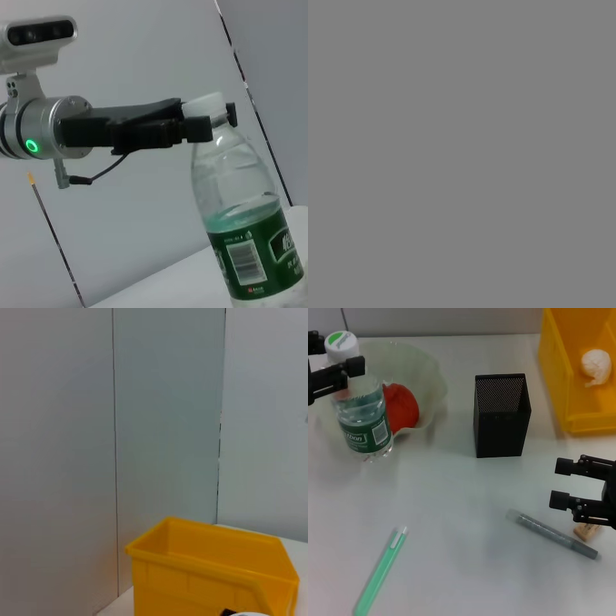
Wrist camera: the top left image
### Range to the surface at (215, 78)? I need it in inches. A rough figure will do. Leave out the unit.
39

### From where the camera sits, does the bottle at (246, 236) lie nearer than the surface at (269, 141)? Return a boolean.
True

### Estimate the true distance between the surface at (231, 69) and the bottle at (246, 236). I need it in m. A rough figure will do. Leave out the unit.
0.62

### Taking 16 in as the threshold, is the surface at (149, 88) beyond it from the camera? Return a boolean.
True

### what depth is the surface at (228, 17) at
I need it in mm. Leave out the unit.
970

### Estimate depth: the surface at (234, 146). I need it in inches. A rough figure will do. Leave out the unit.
17

